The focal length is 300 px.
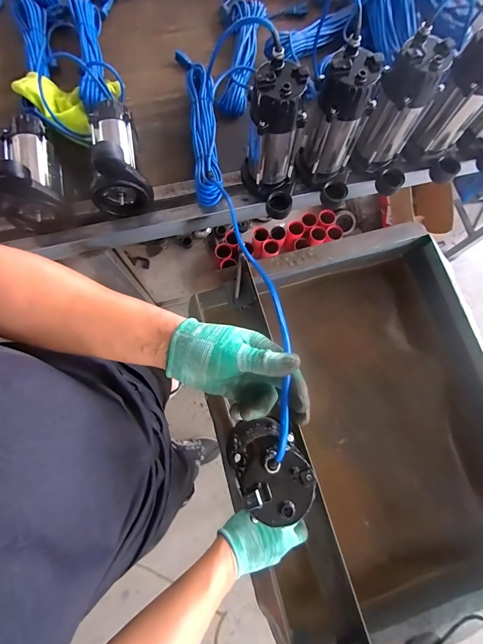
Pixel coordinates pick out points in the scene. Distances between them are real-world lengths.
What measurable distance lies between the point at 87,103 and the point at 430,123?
0.756 metres

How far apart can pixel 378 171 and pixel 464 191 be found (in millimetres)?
1163

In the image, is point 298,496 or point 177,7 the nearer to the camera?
point 298,496

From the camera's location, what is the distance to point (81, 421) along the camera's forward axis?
0.929ft

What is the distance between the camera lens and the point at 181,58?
752mm

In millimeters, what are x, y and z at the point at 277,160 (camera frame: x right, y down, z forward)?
(76, -342, 631)

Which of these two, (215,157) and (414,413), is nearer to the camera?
(215,157)

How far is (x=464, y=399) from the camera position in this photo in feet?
2.262

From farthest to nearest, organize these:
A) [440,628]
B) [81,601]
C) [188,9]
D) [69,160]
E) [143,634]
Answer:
[188,9]
[69,160]
[440,628]
[143,634]
[81,601]

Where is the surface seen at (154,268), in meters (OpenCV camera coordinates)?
(-0.437, -0.271, 1.504)

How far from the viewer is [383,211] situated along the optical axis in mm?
1417

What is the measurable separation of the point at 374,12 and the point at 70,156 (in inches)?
31.38

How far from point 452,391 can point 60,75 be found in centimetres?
121.2

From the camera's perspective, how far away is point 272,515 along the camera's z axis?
0.340m

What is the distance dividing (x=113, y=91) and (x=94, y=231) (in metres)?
0.365

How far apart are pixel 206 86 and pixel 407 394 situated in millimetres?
888

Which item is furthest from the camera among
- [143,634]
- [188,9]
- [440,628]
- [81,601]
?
[188,9]

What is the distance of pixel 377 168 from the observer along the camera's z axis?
67.6cm

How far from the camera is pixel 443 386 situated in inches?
28.31

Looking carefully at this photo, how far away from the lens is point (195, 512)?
1157 millimetres

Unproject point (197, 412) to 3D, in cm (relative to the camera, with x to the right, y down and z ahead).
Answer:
(-19.7, 40.1, 132.0)

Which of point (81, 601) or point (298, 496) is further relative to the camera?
point (298, 496)

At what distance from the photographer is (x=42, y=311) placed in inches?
11.80
